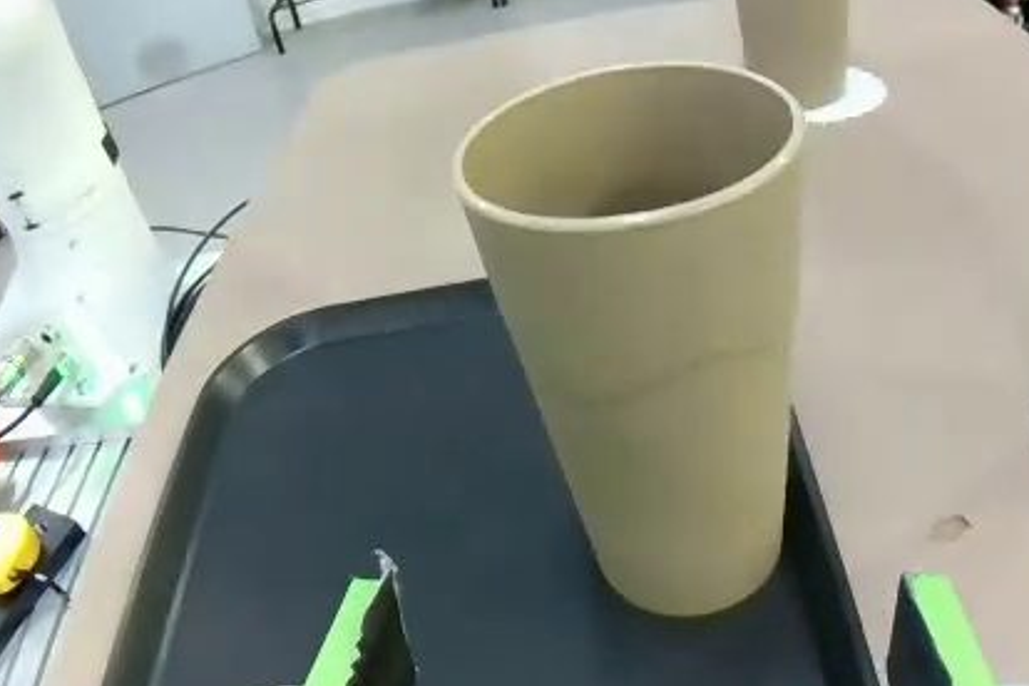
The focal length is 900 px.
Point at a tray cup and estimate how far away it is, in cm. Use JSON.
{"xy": [565, 180], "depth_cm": 25.2}
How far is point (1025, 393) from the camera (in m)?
0.346
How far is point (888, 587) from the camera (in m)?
0.288
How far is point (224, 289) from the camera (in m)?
0.496
